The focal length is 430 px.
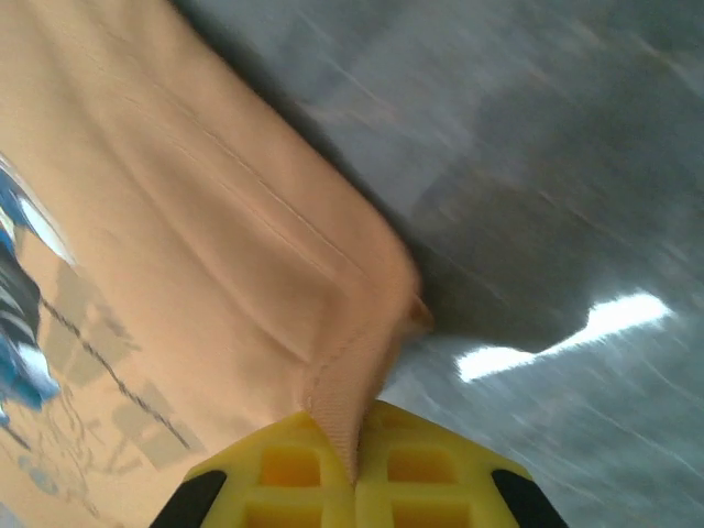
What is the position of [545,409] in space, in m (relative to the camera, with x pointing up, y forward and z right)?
(-0.033, 0.094, 0.041)

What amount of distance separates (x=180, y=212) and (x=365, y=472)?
0.08m

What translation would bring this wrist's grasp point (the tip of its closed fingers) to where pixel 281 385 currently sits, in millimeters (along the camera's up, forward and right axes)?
(-1, 30, -22)

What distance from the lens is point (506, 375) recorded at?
9.4 centimetres

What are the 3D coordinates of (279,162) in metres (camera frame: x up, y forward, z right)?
(0.020, 0.089, -0.016)

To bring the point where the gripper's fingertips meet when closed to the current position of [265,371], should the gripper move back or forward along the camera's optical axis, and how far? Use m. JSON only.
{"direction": "forward", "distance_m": 0.030}

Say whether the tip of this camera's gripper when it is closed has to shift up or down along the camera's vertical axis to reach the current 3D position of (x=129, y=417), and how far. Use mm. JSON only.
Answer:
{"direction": "down", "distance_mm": 38}

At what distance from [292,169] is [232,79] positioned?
21 mm

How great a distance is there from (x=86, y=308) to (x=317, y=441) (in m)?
0.14

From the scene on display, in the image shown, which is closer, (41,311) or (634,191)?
(634,191)

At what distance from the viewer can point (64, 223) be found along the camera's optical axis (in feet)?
0.46

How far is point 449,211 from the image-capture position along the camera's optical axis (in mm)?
81

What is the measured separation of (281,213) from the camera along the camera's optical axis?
94 millimetres

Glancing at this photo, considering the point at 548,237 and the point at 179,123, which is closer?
the point at 548,237

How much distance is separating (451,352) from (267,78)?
0.229 feet

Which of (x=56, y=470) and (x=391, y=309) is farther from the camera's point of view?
(x=56, y=470)

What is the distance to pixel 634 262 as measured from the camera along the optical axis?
7.0 cm

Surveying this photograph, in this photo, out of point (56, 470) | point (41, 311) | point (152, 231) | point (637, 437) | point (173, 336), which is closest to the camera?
point (637, 437)

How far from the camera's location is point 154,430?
192 millimetres

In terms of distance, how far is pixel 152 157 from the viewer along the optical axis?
0.343 feet

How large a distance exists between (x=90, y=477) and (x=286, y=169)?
29.0 cm

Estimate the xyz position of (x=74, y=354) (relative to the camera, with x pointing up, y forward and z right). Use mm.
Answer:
(-42, 192, -127)

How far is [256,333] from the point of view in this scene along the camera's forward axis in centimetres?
11.8

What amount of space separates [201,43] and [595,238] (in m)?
0.08

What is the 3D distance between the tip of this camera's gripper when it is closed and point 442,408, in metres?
0.03

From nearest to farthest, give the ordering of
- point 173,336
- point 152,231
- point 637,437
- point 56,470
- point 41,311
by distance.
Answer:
point 637,437 → point 152,231 → point 173,336 → point 41,311 → point 56,470

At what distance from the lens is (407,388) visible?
11.0 cm
